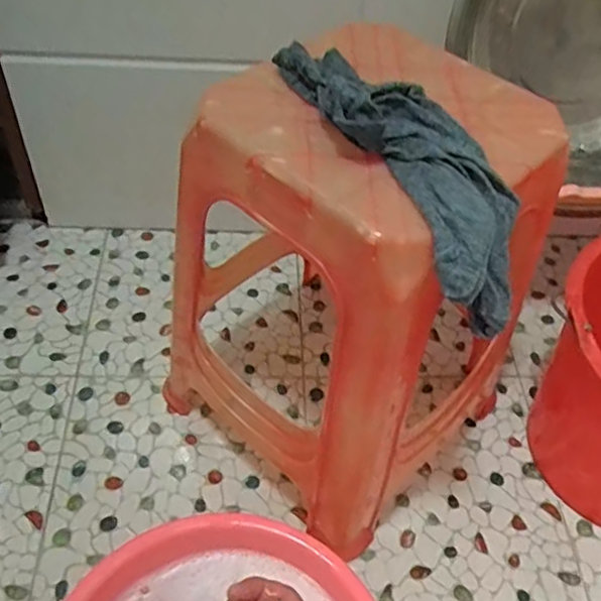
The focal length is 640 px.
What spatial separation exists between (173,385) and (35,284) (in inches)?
11.12

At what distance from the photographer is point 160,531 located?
60.9 centimetres

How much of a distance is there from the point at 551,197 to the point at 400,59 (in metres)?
0.185

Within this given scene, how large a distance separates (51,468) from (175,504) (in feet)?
0.502

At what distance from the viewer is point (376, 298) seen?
1.511 ft

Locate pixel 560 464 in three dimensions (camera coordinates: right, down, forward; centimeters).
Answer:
(30.8, 19.4, 76.2)

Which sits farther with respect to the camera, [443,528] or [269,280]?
[269,280]

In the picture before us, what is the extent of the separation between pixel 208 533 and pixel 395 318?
30.0 cm

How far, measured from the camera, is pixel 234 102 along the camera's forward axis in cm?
53.5

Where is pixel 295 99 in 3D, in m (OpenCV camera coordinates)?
(-0.004, -0.165, 0.529)

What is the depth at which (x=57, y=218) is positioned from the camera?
3.350ft

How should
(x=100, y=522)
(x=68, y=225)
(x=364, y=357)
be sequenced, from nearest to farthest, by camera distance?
(x=364, y=357) → (x=100, y=522) → (x=68, y=225)

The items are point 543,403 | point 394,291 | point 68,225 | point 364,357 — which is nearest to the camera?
point 394,291

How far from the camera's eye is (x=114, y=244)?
100.6 cm

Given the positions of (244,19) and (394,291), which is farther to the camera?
(244,19)

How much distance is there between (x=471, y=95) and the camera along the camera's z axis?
56.1 cm

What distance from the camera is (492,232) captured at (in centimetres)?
43.6

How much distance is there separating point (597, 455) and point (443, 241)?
1.291 ft

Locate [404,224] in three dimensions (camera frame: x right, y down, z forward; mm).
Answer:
(71, -52, 438)

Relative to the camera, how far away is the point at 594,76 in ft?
2.713

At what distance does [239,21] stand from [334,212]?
0.691 m

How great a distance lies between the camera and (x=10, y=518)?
2.321 ft
